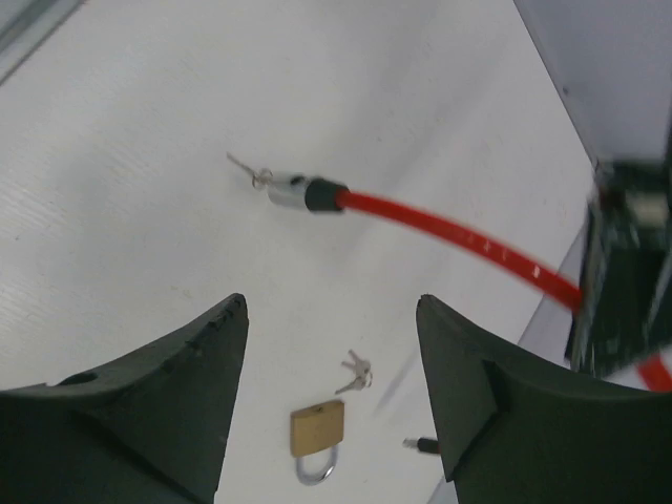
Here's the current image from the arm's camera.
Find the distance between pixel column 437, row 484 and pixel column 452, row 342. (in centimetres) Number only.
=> 61.9
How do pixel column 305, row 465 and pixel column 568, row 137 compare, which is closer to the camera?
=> pixel column 305, row 465
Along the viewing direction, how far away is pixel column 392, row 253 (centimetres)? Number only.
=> 50.3
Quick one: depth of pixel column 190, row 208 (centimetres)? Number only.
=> 37.3
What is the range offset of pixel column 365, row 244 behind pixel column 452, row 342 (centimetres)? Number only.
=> 38.0
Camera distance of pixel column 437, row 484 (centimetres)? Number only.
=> 61.3
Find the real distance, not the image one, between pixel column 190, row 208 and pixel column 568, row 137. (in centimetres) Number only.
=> 60.4
